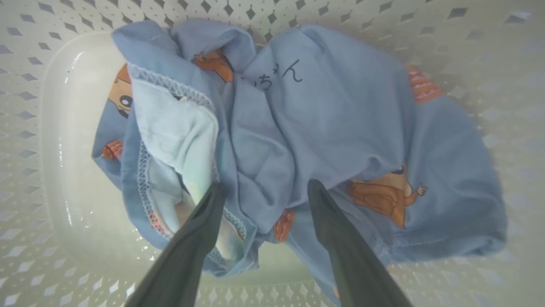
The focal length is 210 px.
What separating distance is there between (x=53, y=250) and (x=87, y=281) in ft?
0.113

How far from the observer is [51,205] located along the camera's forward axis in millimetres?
149

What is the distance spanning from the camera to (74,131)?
14.8 centimetres

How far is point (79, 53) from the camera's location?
0.428 ft

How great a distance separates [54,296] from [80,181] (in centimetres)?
7.8

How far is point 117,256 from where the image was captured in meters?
0.157

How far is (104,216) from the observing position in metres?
0.158

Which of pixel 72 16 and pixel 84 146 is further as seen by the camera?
pixel 84 146

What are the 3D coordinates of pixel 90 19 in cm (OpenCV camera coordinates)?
(-9.8, -7.1, 10.8)

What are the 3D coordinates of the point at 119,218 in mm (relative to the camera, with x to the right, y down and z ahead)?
(-117, 53, 158)

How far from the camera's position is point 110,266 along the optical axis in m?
0.154

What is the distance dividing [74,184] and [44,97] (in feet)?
0.215

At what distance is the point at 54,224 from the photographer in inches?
5.89

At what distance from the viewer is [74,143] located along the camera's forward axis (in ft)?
0.491

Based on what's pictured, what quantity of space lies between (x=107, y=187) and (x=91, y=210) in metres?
0.023

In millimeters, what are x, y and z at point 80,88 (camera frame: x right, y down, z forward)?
(-134, -43, 142)

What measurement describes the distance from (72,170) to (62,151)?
16 millimetres

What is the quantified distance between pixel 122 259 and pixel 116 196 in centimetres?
5.0

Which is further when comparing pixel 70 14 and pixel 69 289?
pixel 69 289

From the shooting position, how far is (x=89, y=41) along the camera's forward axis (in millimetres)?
125

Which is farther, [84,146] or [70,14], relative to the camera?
[84,146]
